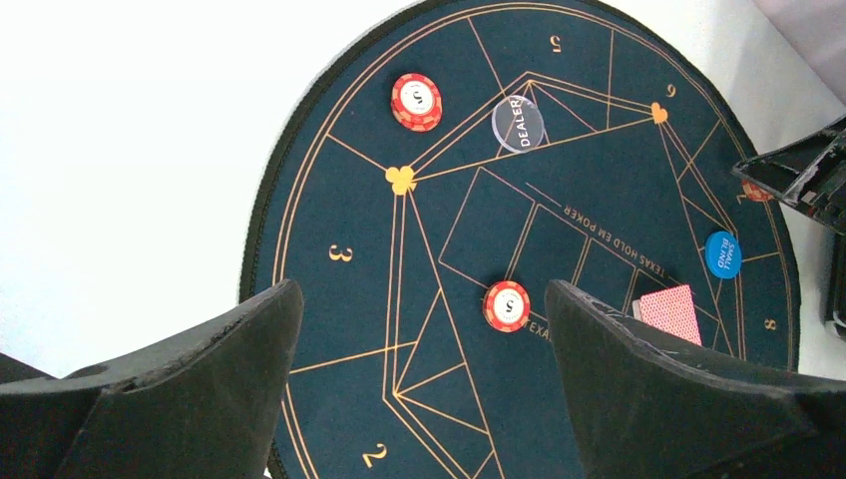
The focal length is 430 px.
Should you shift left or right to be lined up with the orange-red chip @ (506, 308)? For the orange-red chip @ (506, 308), it's right.
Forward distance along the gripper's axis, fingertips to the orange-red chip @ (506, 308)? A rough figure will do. It's 9 centimeters.
